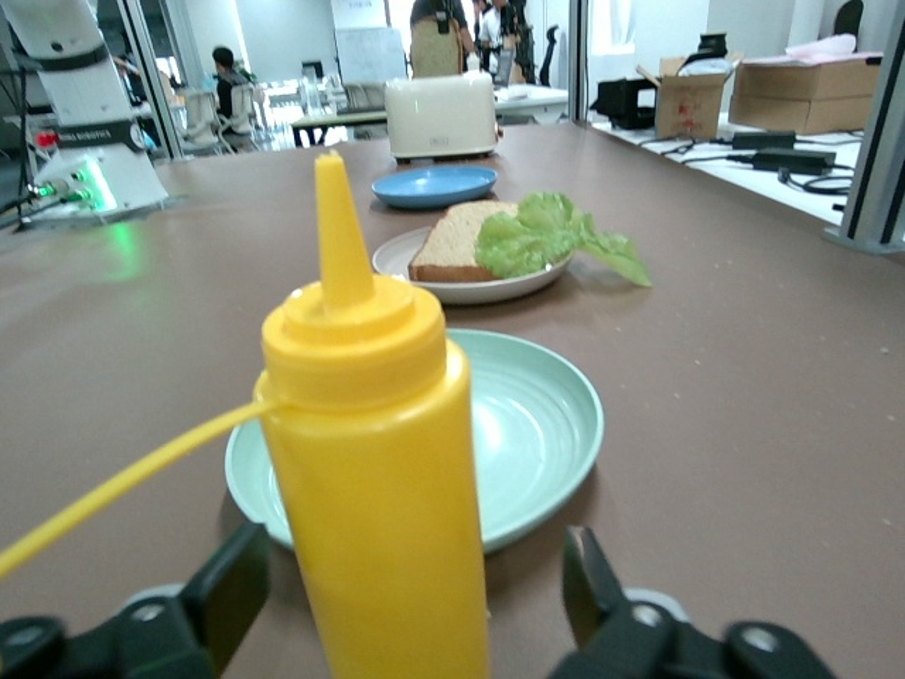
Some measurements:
finger alignment to the ruffled lettuce leaf located at (547, 229) - Right 4.1 inches; up 4.9 inches.
finger alignment to the mint-green plate located at (535, 406) - Right 2.3 inches; up 0.1 inches.
finger alignment to the yellow bottle located at (369, 439) - Left 0.2 inches; up 1.9 inches.
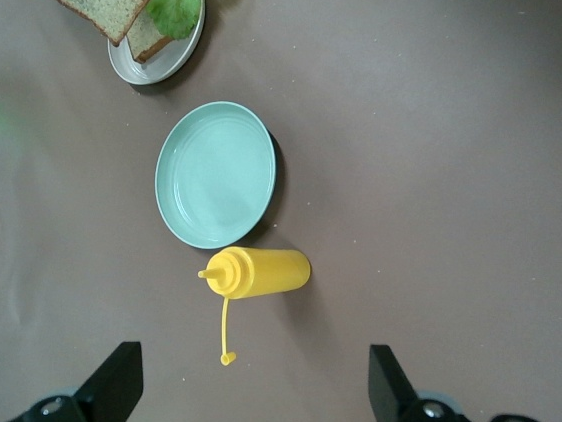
finger alignment to the mint-green plate located at (216, 162) - Left 3.2 inches; up 3.3 inches.
